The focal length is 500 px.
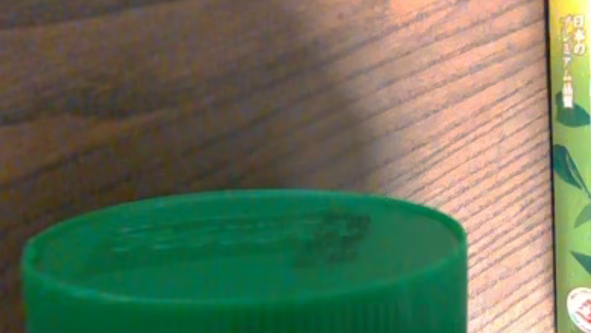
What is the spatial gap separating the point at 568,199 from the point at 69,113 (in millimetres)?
134

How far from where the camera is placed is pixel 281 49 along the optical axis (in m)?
0.111

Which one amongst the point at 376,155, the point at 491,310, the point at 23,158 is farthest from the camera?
the point at 491,310

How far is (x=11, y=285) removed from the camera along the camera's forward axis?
9.7cm

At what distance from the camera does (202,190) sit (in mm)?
109

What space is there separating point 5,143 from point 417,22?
3.76 inches

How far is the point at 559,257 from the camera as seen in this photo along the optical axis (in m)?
0.149

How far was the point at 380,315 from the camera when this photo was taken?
5.9 centimetres

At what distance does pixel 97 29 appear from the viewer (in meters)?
0.097

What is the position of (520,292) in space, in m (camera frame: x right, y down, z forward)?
(0.069, 0.039, 0.148)

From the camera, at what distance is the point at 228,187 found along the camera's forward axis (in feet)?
0.363

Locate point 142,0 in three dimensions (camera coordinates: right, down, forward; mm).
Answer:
(-30, -33, 100)

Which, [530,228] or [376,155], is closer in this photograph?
[376,155]

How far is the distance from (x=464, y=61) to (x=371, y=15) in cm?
3.0

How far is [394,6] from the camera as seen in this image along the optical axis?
0.121m

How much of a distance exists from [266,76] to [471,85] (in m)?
0.058

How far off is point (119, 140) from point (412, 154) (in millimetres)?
71

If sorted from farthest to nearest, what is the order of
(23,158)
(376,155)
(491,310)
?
(491,310), (376,155), (23,158)

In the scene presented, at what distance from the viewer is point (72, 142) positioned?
0.098 metres

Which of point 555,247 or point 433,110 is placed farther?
point 555,247

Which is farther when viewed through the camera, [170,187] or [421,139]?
[421,139]

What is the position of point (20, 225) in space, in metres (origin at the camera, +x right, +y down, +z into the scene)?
(-0.054, 0.012, 0.096)

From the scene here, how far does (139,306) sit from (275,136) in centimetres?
6.4
